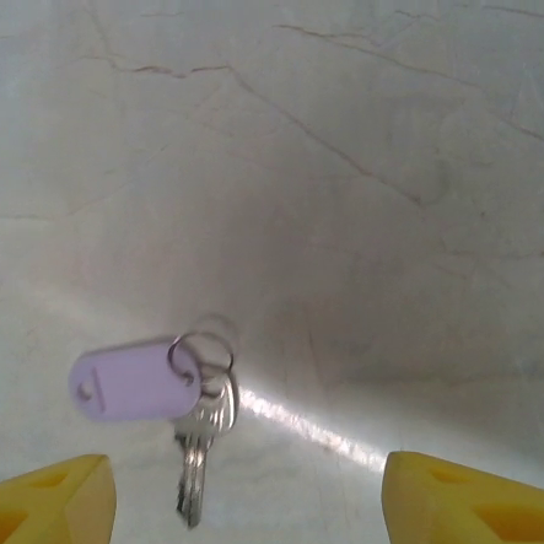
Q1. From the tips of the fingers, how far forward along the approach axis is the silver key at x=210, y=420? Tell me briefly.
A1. Still 1.7 inches.

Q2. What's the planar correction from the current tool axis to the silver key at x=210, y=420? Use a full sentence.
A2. It's 0.4 inches left and 0.9 inches down in the gripper's frame.

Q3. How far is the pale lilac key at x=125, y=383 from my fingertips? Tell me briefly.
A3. I'd put it at 2.6 inches.

